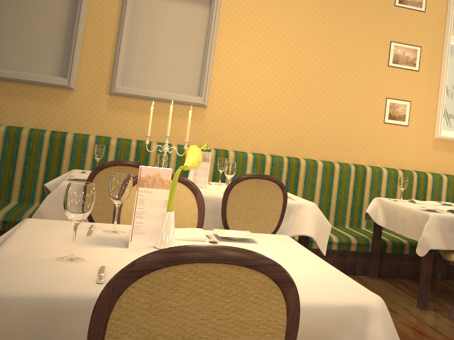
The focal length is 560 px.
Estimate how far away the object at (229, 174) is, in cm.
410.1
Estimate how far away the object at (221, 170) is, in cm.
472.0
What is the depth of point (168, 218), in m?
1.926
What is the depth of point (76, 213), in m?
1.628
